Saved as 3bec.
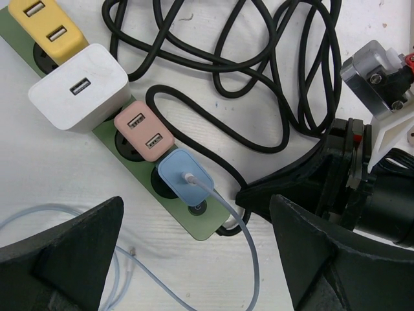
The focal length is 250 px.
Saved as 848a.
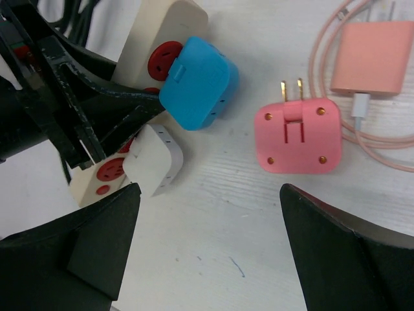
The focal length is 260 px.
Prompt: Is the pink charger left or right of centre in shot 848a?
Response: right

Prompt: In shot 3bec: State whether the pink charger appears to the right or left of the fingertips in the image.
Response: left

